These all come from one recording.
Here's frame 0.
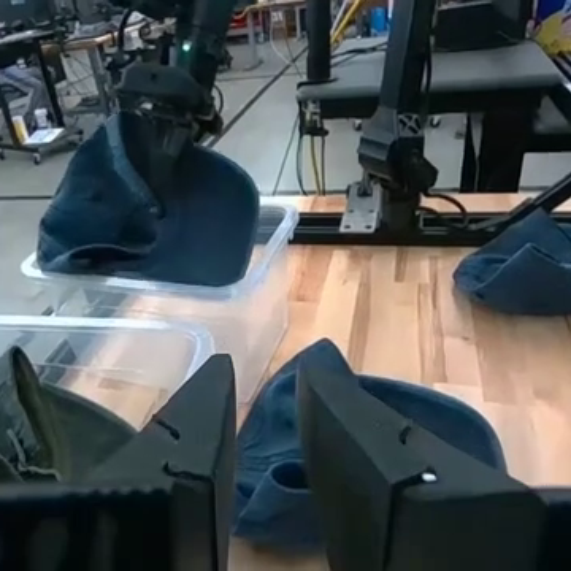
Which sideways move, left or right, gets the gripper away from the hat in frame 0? right
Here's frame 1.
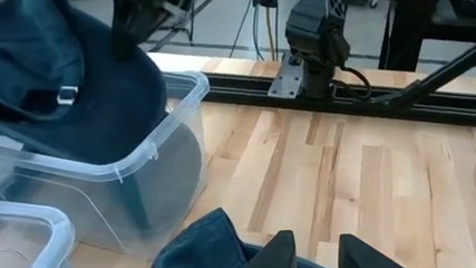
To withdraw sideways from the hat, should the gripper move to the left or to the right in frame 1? right
